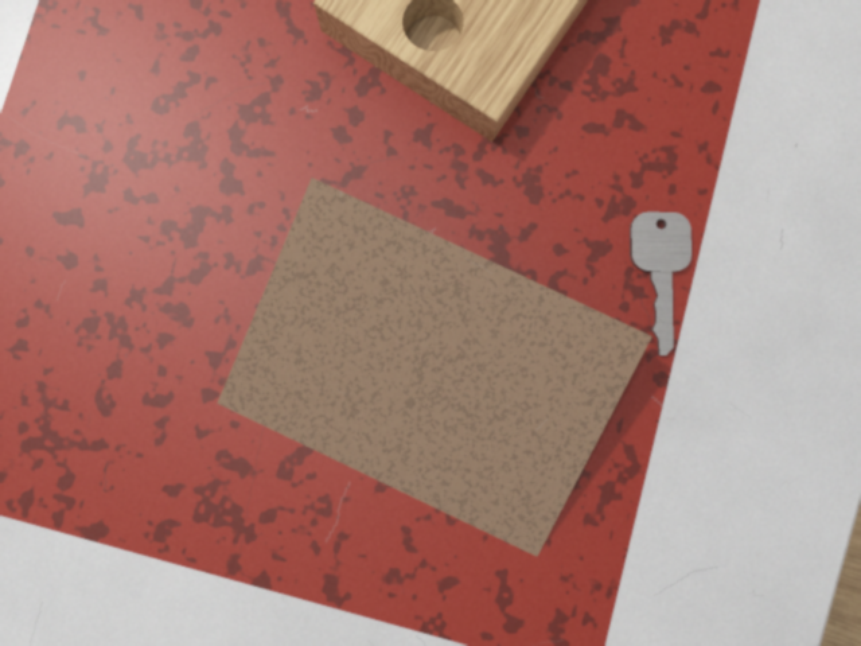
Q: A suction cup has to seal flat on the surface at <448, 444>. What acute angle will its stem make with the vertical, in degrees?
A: 15
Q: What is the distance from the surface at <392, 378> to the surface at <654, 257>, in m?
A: 0.108
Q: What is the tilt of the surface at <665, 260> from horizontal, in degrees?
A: 0
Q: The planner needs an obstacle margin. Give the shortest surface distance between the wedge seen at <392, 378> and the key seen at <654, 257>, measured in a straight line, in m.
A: 0.007
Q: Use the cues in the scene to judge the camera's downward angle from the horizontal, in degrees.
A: 84
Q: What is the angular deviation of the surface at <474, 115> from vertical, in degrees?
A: 1
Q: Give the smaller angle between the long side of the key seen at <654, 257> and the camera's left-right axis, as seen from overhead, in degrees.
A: 89
